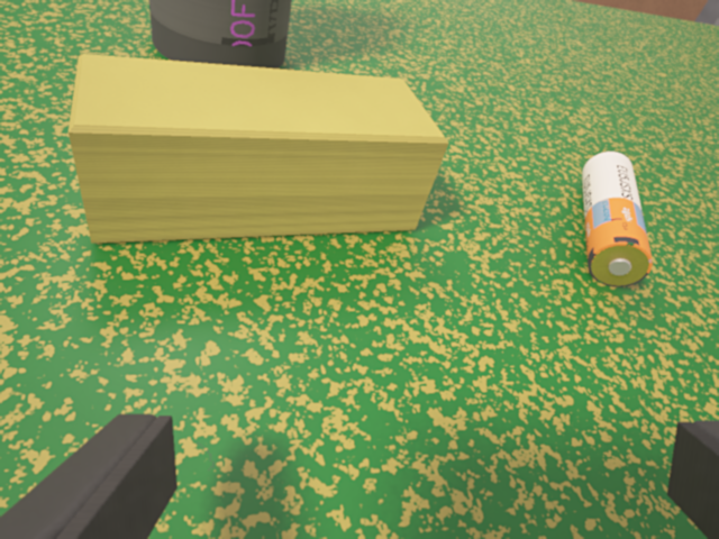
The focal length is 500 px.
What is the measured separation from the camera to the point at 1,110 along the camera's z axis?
0.609 ft

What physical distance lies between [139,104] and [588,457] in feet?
0.51

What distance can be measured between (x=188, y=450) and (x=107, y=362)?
0.03 meters

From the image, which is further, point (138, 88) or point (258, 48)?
point (258, 48)

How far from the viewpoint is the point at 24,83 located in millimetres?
201

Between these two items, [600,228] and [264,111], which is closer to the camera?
[264,111]

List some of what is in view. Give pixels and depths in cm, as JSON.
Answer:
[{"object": "block", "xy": [246, 151], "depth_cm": 14.2}, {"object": "battery", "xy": [615, 222], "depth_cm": 18.7}]

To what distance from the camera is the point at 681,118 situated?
0.34m

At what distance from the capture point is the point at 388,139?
15.4 cm

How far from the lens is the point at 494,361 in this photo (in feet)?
0.50

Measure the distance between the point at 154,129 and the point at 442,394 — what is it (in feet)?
0.34

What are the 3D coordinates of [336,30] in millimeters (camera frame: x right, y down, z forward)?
(-14, -149, 313)

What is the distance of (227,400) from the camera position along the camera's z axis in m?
0.12

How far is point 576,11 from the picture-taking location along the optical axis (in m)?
0.48

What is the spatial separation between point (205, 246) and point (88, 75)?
2.26 inches

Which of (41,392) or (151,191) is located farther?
(151,191)

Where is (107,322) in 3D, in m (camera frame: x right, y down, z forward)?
(-0.067, 0.014, 0.133)

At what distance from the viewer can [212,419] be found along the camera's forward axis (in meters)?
0.12
